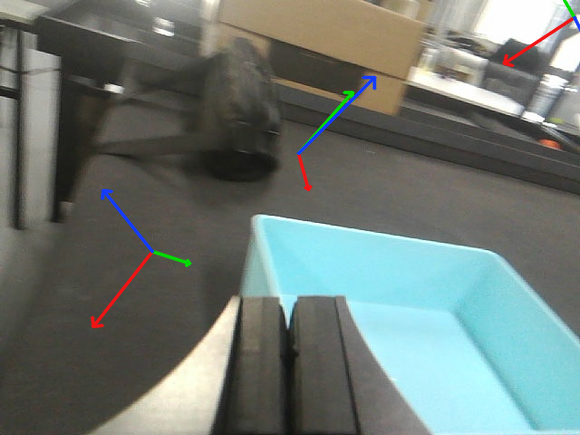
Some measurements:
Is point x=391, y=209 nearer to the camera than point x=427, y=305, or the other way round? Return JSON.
{"value": "point x=427, y=305"}
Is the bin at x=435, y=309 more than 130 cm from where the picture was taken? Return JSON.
{"value": false}
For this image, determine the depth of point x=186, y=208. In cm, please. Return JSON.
{"value_cm": 60.9}
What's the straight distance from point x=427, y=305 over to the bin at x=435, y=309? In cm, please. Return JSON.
{"value_cm": 1.3}
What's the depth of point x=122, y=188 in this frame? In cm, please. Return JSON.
{"value_cm": 61.1}
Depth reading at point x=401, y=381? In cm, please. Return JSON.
{"value_cm": 43.6}
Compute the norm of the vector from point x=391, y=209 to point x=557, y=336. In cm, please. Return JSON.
{"value_cm": 35.6}
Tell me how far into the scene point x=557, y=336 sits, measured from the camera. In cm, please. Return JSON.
{"value_cm": 44.0}
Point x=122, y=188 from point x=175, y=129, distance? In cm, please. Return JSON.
{"value_cm": 23.0}
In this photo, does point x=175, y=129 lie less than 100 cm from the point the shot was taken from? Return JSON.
{"value": true}
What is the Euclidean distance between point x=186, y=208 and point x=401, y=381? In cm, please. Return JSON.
{"value_cm": 33.8}
